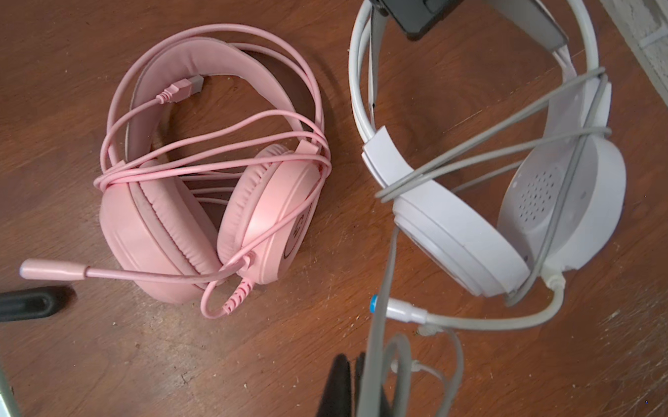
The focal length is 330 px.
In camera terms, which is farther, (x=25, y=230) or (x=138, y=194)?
(x=25, y=230)

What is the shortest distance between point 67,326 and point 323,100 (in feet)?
0.966

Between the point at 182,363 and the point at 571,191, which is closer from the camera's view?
the point at 571,191

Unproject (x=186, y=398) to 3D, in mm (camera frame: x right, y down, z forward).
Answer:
(-125, 151, 306)

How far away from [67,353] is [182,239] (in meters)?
0.175

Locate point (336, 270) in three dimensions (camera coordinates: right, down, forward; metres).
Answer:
(0.003, 0.054, 0.324)

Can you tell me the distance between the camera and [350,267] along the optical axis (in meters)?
0.325

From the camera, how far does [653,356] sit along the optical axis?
1.114 ft

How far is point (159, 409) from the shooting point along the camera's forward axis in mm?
303

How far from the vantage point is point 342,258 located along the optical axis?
0.325 m

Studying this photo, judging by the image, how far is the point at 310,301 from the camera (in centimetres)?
31.9

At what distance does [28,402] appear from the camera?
297 millimetres

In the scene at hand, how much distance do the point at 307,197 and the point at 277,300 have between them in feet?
0.400

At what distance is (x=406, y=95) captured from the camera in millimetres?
345

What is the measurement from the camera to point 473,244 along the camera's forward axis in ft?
0.592

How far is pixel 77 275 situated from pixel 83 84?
23.2 centimetres

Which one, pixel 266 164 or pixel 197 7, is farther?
pixel 197 7

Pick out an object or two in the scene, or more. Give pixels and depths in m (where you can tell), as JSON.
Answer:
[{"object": "pink headphones", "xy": [205, 181]}, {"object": "white headphones", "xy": [538, 202], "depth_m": 0.234}]
